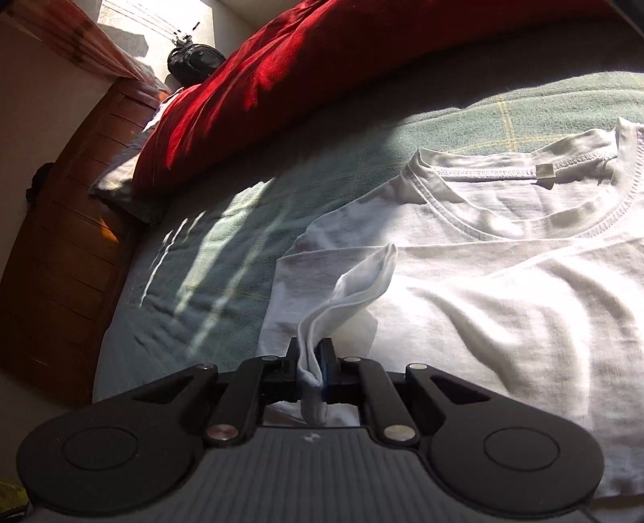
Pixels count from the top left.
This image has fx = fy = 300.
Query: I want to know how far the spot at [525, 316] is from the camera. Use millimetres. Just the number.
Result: 129
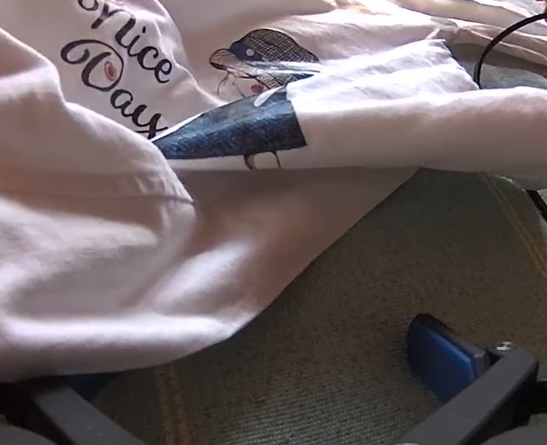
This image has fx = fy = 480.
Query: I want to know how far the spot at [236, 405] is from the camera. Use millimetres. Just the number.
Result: 136
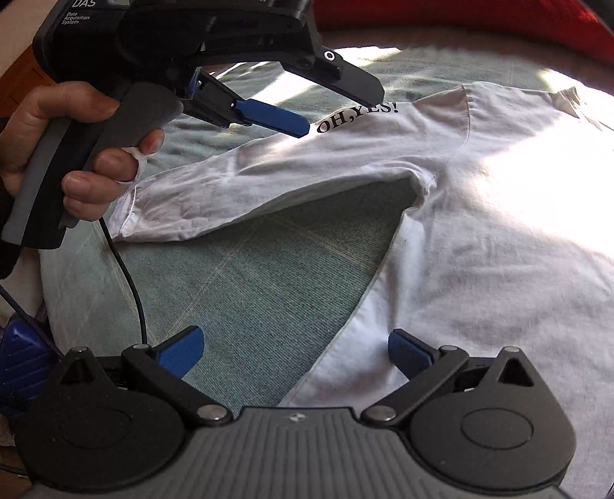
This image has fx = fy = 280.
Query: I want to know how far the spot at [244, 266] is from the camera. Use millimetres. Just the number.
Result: 226
